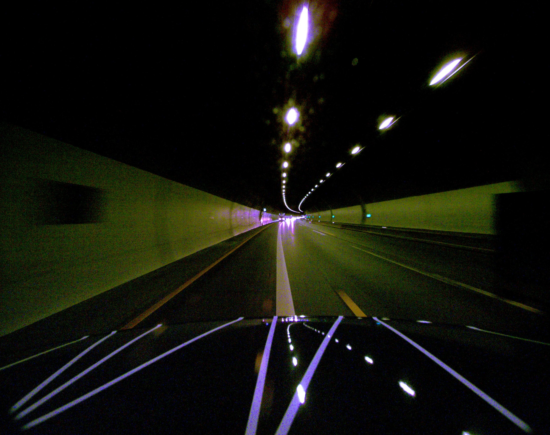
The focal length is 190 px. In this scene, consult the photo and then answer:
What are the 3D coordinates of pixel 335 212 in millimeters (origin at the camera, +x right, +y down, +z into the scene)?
(14122, -1590, 45763)

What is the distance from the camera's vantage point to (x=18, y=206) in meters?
3.02

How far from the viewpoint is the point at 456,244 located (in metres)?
3.28

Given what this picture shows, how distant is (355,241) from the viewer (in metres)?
11.7

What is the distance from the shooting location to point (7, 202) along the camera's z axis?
2.89m

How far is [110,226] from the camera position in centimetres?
471

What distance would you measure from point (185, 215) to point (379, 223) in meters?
23.2

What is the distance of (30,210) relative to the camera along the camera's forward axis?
125 inches

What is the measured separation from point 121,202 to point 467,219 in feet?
23.9

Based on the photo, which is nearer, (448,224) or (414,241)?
(448,224)

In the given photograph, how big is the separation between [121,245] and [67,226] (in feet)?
4.44

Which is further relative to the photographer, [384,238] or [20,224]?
[384,238]

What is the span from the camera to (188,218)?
347 inches

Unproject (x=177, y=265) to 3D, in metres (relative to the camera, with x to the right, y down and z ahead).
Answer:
(-3.60, 1.67, 7.09)

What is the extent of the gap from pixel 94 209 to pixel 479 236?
7.21 m

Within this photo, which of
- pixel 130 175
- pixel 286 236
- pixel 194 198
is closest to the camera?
pixel 130 175

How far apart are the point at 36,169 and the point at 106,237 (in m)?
1.89

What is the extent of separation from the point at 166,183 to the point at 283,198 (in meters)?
54.2

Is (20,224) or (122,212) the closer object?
(20,224)

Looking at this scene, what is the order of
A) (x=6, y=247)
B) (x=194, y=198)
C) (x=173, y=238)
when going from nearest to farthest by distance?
(x=6, y=247) < (x=173, y=238) < (x=194, y=198)

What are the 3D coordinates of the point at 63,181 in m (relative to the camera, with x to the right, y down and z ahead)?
(-3.96, -0.71, 3.59)

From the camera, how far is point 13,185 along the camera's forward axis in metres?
2.92

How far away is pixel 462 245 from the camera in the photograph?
126 inches
